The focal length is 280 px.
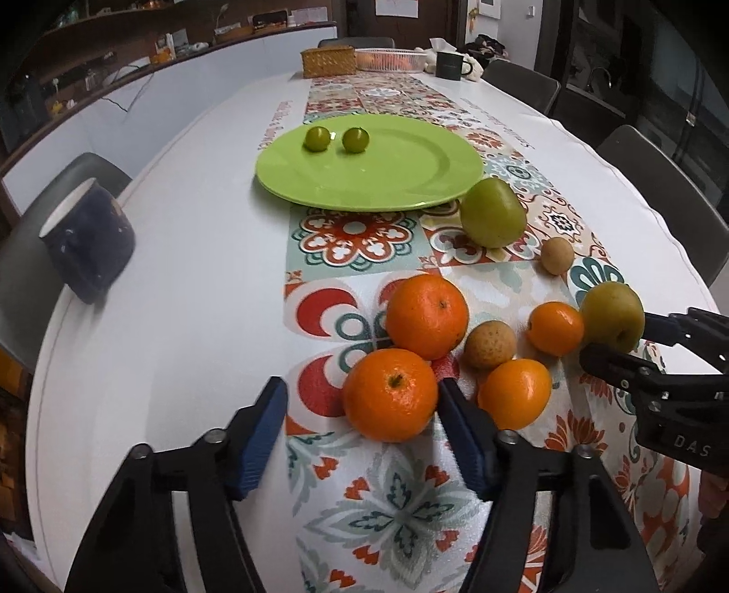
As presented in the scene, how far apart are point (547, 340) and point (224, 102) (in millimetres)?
843

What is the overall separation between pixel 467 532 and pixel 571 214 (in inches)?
11.48

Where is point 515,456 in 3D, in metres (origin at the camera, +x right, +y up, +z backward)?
(0.044, -0.042, -0.064)

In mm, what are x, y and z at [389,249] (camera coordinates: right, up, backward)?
(19, 41, -185)

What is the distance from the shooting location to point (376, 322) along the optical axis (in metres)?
0.154

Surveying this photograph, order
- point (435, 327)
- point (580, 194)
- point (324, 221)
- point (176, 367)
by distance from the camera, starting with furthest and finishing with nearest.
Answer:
point (580, 194) → point (324, 221) → point (176, 367) → point (435, 327)

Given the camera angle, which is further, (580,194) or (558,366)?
(580,194)

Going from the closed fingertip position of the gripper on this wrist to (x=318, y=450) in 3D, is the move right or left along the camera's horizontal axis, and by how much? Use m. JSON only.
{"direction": "left", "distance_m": 0.019}

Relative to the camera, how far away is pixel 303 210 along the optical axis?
212 mm

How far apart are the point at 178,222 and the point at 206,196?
0.042 m

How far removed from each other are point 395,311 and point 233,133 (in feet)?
1.380

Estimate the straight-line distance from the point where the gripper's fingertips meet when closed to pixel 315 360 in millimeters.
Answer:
28

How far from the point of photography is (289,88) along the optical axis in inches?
20.81

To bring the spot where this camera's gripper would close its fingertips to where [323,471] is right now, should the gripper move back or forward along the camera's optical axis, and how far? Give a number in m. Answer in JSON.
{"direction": "back", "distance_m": 0.019}

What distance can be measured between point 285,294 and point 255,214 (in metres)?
0.096

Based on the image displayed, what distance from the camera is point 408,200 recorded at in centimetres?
18.6

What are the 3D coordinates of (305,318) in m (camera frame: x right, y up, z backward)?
(-0.032, -0.005, -0.157)

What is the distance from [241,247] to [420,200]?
135mm

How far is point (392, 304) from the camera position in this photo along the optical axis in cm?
12.5

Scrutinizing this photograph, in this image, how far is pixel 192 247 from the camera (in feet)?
0.645

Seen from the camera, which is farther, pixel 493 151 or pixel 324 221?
pixel 493 151

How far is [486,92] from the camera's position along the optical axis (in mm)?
542

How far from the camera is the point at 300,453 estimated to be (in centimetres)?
11.6

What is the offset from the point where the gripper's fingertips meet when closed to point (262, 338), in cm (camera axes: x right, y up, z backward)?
(-5.5, 1.9, -1.9)

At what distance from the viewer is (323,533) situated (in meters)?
0.095

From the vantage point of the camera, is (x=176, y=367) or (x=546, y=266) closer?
(x=176, y=367)

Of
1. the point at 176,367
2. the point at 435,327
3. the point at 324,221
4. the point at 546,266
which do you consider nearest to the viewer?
the point at 435,327
